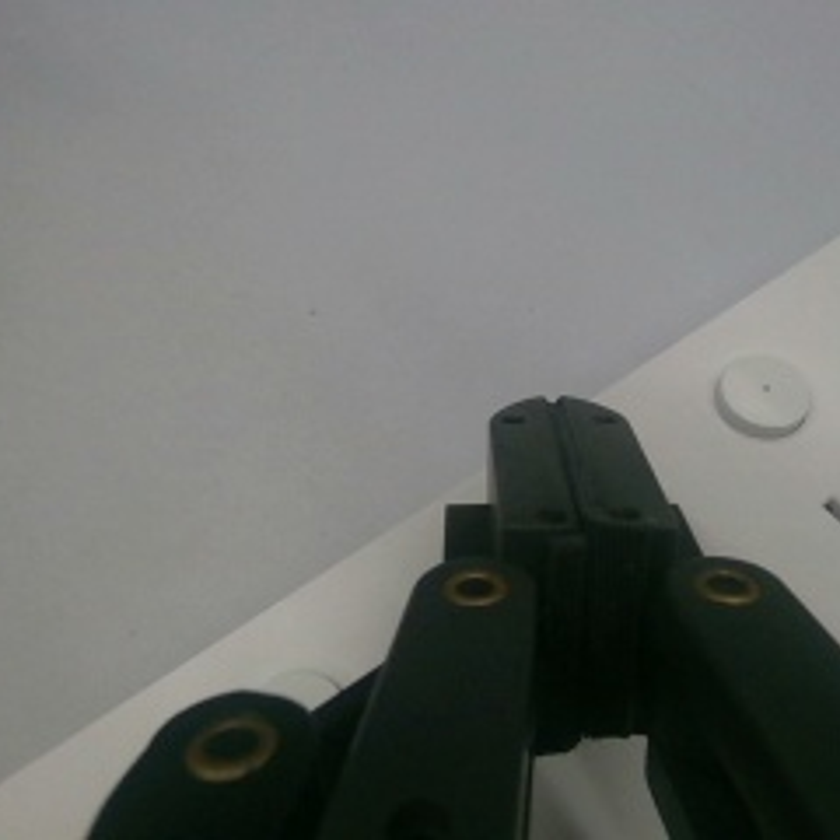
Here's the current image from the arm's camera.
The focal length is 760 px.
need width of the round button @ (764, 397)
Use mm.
14 millimeters
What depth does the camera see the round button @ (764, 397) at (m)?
0.117 meters
